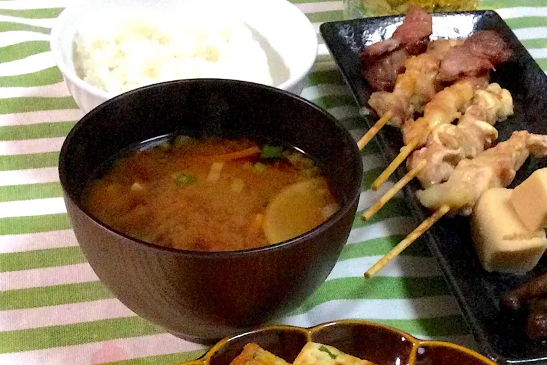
i need the depth for the wooden skewer stick at x=407, y=241
Answer:
It's roughly 15.8 inches from the lens.
Estimate the true distance between the wooden skewer stick at x=407, y=241 and the grilled chicken skewer at x=473, y=182.
Answer:
I get 2.0 inches.
